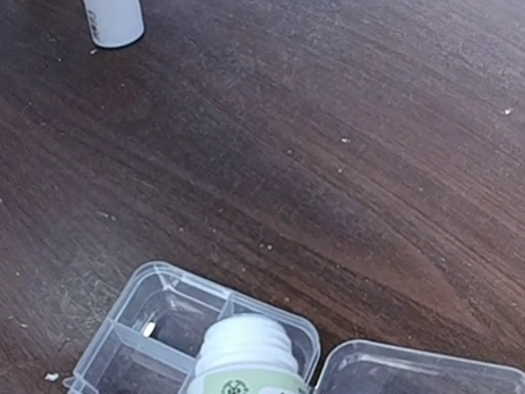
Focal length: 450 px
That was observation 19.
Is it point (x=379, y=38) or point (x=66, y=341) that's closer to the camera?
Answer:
Point (x=66, y=341).
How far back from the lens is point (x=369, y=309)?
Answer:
About 6.2 inches.
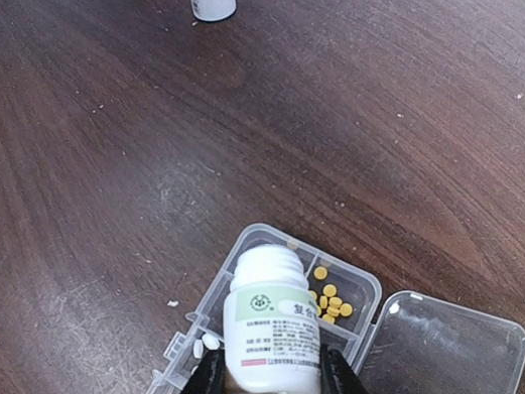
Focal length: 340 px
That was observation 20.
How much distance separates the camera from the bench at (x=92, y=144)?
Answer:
About 7.3 inches.
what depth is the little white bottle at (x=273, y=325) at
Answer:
About 3.4 inches.
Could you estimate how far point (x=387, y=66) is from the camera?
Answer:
About 8.2 inches.
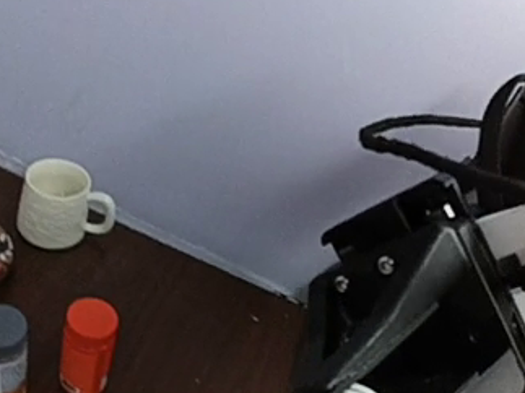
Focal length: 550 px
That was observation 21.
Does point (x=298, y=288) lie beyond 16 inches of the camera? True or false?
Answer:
True.
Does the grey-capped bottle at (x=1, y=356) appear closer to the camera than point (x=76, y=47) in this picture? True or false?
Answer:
True.
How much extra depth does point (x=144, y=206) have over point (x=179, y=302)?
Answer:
About 5.9 inches.
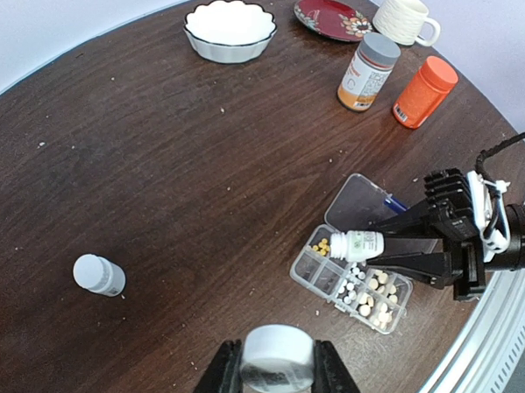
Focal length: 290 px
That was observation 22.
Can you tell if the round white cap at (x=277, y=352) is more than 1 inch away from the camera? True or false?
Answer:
True.
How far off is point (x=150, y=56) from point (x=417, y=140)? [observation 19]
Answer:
About 6.2 inches.
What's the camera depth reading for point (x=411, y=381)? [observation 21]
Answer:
About 7.6 inches.
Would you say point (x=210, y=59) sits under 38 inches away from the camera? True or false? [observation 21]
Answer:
True.
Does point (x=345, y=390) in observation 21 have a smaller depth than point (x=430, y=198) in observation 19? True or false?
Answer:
True.
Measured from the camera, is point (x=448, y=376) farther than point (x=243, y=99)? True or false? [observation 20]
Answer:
False.
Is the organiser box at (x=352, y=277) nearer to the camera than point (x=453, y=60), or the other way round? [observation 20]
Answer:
The organiser box at (x=352, y=277).
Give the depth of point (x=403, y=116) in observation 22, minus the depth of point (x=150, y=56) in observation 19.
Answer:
5.5 inches.
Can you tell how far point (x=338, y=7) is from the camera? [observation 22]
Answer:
About 20.2 inches.
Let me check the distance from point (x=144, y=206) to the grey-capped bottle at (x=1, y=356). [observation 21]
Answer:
About 17.3 inches.
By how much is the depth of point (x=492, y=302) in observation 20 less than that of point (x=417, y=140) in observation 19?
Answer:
2.9 inches.
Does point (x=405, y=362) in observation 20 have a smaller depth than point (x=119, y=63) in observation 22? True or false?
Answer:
True.
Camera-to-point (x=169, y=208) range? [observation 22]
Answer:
About 12.0 inches.
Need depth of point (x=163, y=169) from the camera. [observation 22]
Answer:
About 12.7 inches.
